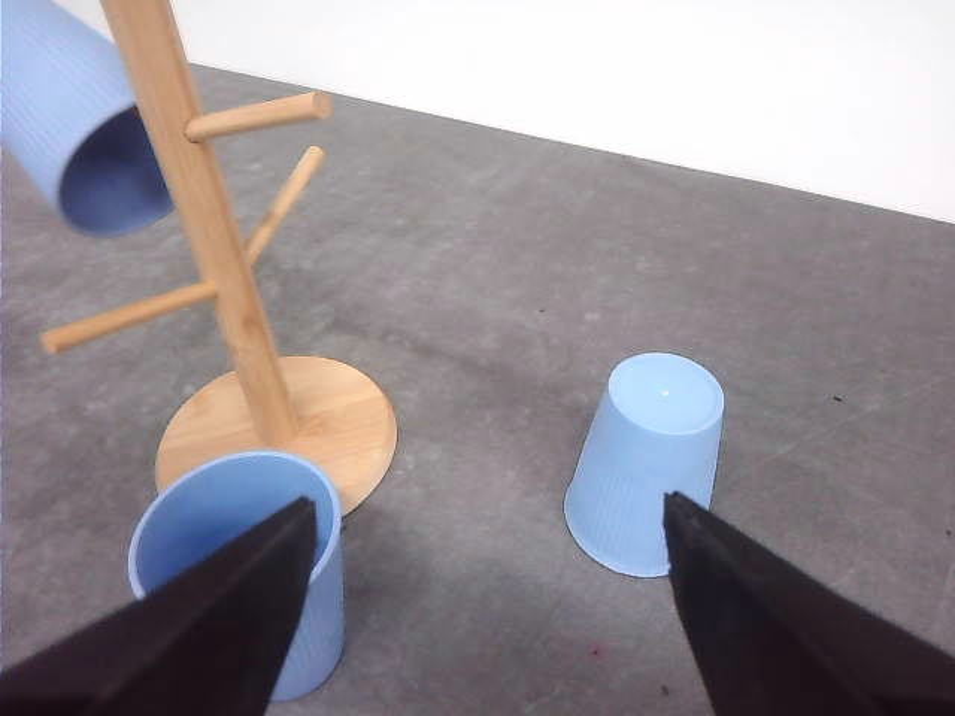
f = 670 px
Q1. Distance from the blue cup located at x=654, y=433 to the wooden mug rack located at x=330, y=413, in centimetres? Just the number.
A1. 22.4

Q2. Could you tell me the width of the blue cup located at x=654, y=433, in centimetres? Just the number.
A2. 6.9

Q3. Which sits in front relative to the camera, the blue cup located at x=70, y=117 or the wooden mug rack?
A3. blue cup

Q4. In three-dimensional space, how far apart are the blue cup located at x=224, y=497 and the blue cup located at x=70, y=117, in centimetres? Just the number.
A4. 17.6

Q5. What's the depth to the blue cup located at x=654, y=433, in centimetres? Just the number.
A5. 31.9

